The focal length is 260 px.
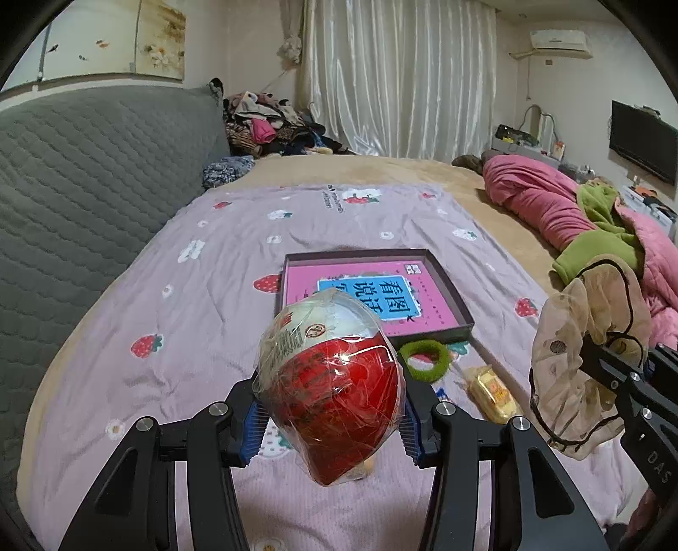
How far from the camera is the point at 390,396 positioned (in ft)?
0.245

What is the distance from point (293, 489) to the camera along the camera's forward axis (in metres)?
0.216

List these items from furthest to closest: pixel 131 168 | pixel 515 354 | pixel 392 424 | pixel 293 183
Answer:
pixel 293 183
pixel 131 168
pixel 515 354
pixel 392 424

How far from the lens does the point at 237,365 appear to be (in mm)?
343

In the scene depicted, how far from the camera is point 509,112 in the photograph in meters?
2.148

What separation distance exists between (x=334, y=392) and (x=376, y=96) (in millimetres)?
2777

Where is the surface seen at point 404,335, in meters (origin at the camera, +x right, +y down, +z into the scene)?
(0.100, 0.066, 0.365)

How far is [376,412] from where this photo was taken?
7.0 cm

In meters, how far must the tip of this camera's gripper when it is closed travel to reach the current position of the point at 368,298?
0.340

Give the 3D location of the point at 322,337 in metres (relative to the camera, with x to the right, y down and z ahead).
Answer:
(-0.004, 0.015, 0.080)

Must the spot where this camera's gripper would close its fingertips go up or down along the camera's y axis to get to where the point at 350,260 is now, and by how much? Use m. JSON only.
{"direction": "up", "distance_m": 0.098}

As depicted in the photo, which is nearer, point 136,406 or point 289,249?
point 136,406

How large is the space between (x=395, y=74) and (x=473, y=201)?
6.706 feet

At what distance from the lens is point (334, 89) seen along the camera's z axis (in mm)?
1960

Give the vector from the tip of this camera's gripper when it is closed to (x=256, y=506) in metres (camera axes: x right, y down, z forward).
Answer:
(-0.081, 0.190, 0.063)

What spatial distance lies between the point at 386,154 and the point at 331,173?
5.149 ft

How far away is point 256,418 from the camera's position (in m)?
0.081

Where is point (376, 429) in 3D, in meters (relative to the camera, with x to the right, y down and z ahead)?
(0.013, 0.042, 0.070)

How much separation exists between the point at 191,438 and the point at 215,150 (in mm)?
1569

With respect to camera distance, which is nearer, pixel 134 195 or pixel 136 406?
pixel 136 406

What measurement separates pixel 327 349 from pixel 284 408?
0.077 feet

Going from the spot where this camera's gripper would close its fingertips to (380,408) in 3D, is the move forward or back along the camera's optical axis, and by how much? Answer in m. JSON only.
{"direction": "back", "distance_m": 0.059}

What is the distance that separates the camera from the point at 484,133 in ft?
7.776

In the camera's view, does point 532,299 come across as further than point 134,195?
No

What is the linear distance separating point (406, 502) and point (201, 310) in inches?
16.92

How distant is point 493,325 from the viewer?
0.401m

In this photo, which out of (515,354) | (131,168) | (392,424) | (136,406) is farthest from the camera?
(131,168)
